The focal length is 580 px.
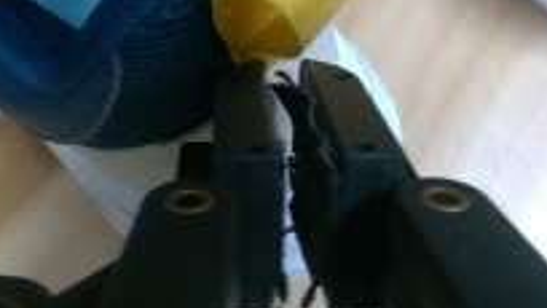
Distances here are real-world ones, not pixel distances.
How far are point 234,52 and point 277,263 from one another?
0.05 metres

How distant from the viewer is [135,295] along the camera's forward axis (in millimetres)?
61

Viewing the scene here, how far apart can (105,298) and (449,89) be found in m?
0.17

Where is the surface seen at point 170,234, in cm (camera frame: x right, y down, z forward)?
(-1.3, 1.0, 7.1)

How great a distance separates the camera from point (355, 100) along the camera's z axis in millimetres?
102

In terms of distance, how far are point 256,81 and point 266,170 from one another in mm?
28

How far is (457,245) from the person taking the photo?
0.230 ft

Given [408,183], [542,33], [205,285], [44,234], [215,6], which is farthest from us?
[542,33]

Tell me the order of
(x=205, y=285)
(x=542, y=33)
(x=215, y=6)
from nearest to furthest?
(x=205, y=285) → (x=215, y=6) → (x=542, y=33)

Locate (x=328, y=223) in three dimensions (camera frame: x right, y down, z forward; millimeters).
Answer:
(8, 10, 89)

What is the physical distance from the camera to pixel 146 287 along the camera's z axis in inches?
2.43

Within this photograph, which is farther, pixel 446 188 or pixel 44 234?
pixel 44 234

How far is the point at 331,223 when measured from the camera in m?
0.09

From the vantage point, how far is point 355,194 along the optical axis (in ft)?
0.28

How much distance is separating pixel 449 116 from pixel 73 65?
0.13m

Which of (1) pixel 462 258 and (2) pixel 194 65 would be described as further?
(2) pixel 194 65

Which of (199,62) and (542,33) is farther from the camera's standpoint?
(542,33)

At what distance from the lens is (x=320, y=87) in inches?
4.26

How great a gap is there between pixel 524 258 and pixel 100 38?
0.08m

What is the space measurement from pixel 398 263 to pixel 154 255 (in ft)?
0.12

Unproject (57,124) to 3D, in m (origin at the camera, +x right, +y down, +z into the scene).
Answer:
(-0.044, -0.006, 0.116)

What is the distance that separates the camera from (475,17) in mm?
209

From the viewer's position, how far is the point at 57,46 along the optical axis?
118 millimetres
